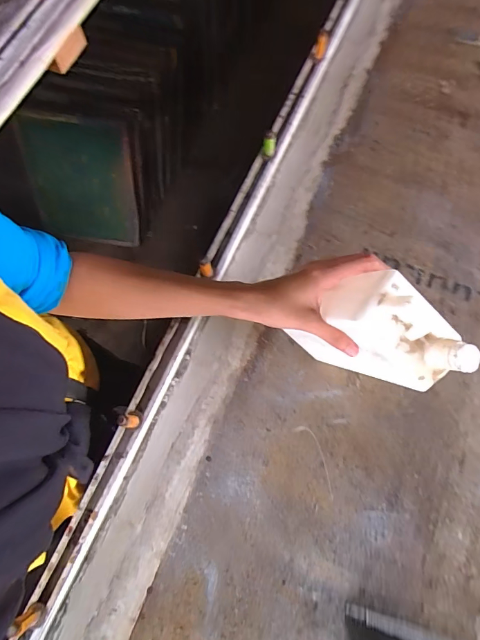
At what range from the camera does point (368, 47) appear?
684mm

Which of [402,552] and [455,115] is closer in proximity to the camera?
[402,552]

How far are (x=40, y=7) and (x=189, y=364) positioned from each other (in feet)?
1.953

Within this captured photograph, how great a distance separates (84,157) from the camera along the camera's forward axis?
1187 mm

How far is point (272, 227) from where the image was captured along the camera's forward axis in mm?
582

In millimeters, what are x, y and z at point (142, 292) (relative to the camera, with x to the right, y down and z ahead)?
(-95, -27, 380)

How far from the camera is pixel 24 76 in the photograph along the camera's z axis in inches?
22.90

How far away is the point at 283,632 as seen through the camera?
430 millimetres

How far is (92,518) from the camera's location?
0.429 meters

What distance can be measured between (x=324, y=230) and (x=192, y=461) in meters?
0.369

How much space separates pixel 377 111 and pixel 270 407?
512mm

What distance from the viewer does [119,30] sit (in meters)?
1.161

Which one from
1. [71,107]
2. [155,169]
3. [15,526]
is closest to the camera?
[15,526]

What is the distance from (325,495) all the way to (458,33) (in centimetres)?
79.5

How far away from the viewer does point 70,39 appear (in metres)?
0.656

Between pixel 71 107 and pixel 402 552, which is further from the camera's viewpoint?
pixel 71 107

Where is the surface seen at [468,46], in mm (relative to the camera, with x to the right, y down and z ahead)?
(396, -474, 690)

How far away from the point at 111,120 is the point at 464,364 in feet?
3.765

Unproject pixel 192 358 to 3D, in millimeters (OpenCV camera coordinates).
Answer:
(-64, 52, 524)

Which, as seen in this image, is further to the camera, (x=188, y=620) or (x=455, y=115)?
(x=455, y=115)

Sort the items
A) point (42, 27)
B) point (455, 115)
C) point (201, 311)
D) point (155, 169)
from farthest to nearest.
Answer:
point (155, 169) → point (455, 115) → point (42, 27) → point (201, 311)

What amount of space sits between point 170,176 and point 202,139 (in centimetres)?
39.1

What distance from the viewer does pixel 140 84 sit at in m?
1.127
